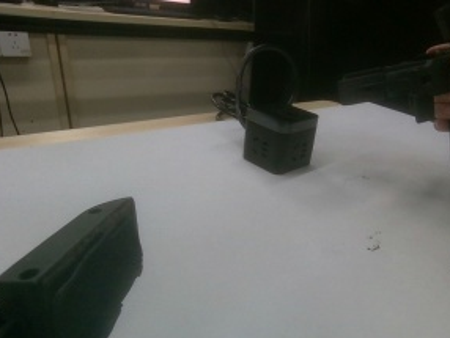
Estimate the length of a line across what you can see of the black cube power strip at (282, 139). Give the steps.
True size ~ 7.3 cm
Opposite edges: (246, 136), (313, 142)
Size in pixels = sqrt((313 - 246)**2 + (142 - 136)**2) = 67 px
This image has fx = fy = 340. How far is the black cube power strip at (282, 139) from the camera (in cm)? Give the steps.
Distance from the camera = focal length * true size / size in pixels = 340 * 7.3 / 67 = 37.0 cm
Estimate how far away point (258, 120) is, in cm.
34.7
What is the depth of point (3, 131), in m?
1.22
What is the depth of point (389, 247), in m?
0.27
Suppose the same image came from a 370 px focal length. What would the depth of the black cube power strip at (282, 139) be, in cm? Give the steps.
Distance from the camera = focal length * true size / size in pixels = 370 * 7.3 / 67 = 40.3 cm
